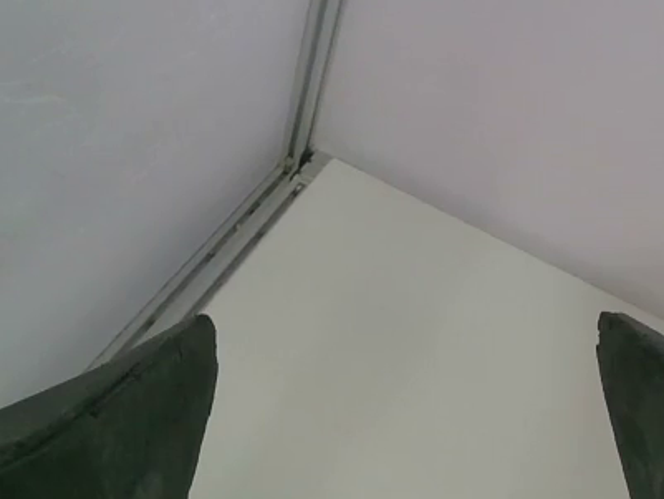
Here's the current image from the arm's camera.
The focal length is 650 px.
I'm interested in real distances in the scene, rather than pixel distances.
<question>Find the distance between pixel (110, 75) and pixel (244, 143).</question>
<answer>Pixel (110, 75) and pixel (244, 143) are 278 mm apart.</answer>
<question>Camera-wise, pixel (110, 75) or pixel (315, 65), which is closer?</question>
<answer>Of pixel (315, 65) and pixel (110, 75), the one nearer the lens is pixel (110, 75).</answer>
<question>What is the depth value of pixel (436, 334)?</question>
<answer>Measured from the camera, pixel (436, 334) is 690 mm away.</answer>
